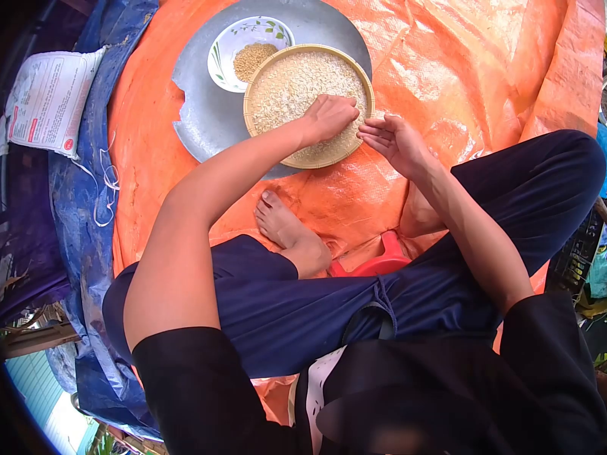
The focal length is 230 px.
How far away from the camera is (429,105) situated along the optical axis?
0.456 metres

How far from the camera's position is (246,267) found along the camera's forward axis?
0.325m

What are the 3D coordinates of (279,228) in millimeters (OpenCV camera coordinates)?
(-55, 2, 542)

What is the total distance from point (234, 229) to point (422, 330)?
475 mm

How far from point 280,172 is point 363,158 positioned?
199mm

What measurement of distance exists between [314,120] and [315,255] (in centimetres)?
27.4

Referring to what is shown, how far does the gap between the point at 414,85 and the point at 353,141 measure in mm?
228

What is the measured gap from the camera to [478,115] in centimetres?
44.5

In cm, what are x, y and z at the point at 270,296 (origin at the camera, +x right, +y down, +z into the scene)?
(-4.2, 8.5, 27.7)

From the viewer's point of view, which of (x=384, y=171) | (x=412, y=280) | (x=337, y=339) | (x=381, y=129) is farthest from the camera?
(x=384, y=171)

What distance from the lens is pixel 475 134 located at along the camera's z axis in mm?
469

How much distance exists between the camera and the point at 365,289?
357mm

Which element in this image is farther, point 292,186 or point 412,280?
point 292,186

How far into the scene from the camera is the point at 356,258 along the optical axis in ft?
1.979

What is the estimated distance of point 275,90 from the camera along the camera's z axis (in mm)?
422

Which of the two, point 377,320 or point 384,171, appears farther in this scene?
point 384,171

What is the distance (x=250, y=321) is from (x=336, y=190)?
0.385 meters

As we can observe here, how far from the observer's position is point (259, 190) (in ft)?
1.841

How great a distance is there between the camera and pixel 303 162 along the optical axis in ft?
1.599

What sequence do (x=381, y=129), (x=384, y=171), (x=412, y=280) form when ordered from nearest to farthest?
(x=412, y=280) → (x=381, y=129) → (x=384, y=171)

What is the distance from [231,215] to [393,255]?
0.401m

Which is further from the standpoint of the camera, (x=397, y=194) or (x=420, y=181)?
(x=397, y=194)

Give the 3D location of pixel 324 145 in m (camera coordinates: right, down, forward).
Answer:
(0.042, -0.175, 0.480)
